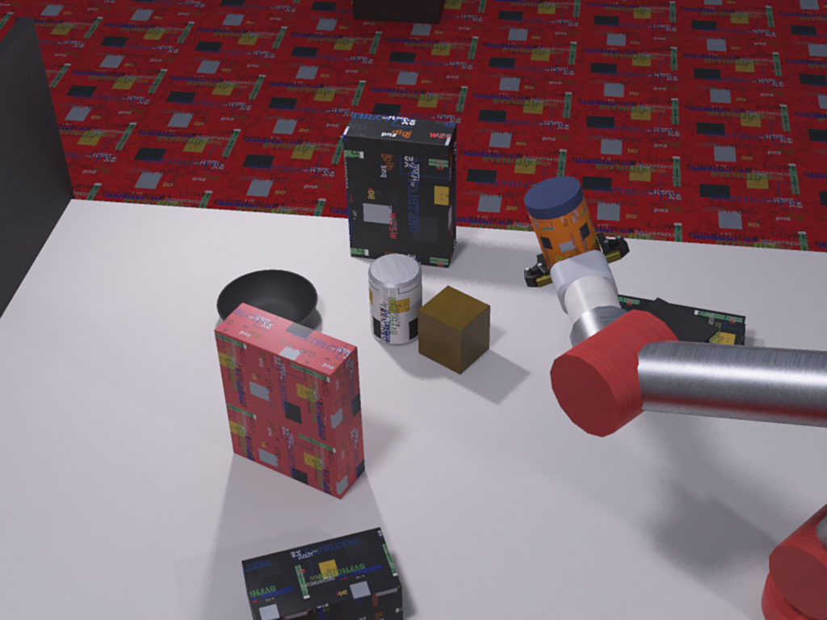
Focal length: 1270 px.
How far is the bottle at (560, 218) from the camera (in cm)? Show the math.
Real span ≈ 9.4 cm
Endpoints: (547, 179), (574, 256)
Span in the image = √((574 − 547)² + (256 − 179)²) = 82 px
Depth = focal length × real span / span in the image = 1270 × 9.4 / 82 = 145.6 cm
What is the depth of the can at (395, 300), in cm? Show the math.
Real span ≈ 12.6 cm
Endpoints: (395, 254), (395, 344)
Span in the image = 344 − 254 = 90 px
Depth = focal length × real span / span in the image = 1270 × 12.6 / 90 = 177.8 cm
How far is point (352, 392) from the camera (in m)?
1.501
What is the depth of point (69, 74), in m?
3.868
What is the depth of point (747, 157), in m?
3.458
